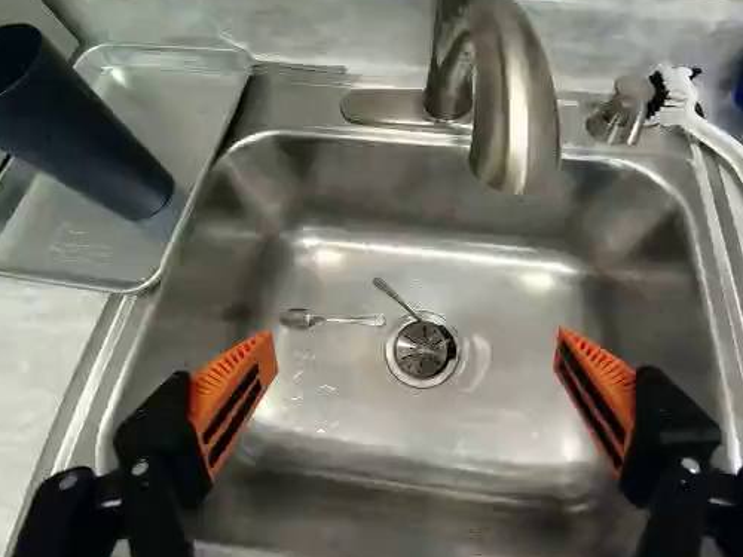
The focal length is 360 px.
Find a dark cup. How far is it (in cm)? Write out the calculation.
Position in the image: (57, 126)
Endpoints: (33, 165), (83, 83)
Apparent size = √((83 - 33)² + (165 - 83)²) = 96 px
Physical size ≈ 7.4 cm
Distance from the camera = focal length · physical size / apparent size = 360 · 7.4 / 96 = 27.8 cm
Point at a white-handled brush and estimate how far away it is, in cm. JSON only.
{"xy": [681, 109], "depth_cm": 38.9}
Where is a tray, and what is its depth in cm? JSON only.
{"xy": [36, 230], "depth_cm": 37.9}
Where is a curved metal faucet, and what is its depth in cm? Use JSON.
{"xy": [489, 75], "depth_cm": 18.9}
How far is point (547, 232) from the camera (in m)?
0.508
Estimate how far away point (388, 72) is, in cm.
46.3
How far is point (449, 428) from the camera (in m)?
0.453
